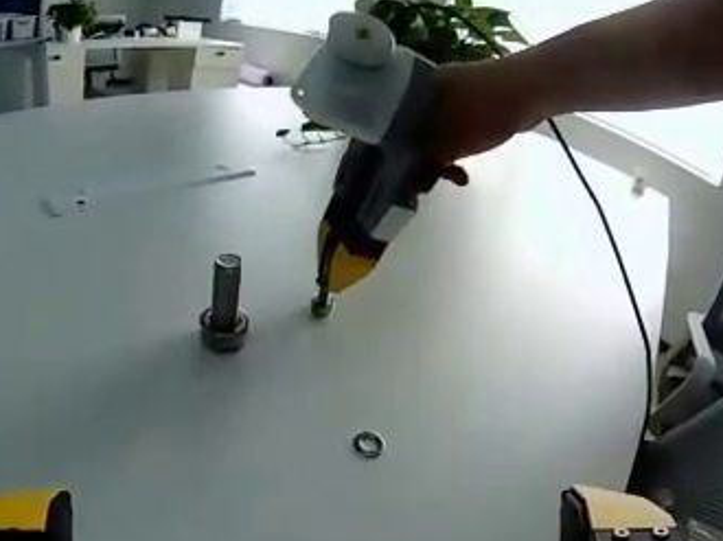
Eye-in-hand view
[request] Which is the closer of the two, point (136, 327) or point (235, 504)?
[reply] point (235, 504)
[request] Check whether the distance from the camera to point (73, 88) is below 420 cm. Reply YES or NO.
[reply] YES
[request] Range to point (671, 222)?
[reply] about 201.9 cm
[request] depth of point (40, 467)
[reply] about 19.4 cm
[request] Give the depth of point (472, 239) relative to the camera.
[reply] about 61.9 cm
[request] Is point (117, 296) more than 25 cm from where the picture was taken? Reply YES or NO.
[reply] YES
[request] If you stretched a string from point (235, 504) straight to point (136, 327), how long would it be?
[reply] about 16.5 cm
